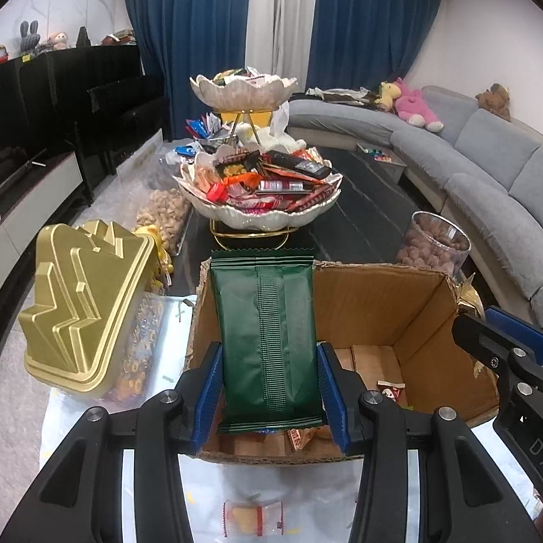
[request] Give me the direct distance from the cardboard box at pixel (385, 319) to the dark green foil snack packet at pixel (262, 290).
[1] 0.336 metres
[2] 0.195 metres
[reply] [2]
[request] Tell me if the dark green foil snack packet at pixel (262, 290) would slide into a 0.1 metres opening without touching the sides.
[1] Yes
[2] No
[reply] [1]
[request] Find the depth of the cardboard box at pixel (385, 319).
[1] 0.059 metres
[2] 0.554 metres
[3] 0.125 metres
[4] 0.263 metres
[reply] [4]
